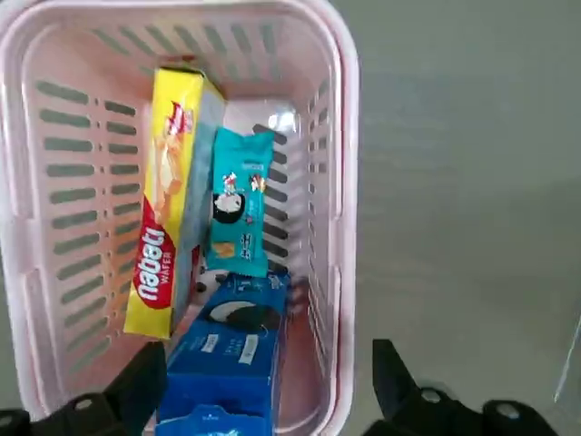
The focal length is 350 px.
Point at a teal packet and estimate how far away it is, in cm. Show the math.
Location: (242, 158)
Opposite edges: (236, 271), (245, 136)
Size in pixels = √((245 − 236)² + (271 − 136)²) = 135 px
True size ≈ 12.0 cm
Depth = focal length × true size / size in pixels = 350 × 12.0 / 135 = 31.1 cm
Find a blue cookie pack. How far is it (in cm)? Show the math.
Location: (222, 365)
Opposite edges: (175, 350), (278, 360)
Size in pixels = √((278 − 175)² + (360 − 350)²) = 103 px
True size ≈ 6.0 cm
Depth = focal length × true size / size in pixels = 350 × 6.0 / 103 = 20.4 cm
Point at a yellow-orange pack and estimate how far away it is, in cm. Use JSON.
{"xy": [188, 104], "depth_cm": 23.8}
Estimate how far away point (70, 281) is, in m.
0.234
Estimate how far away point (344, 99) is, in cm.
18.1
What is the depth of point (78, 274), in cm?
24.2
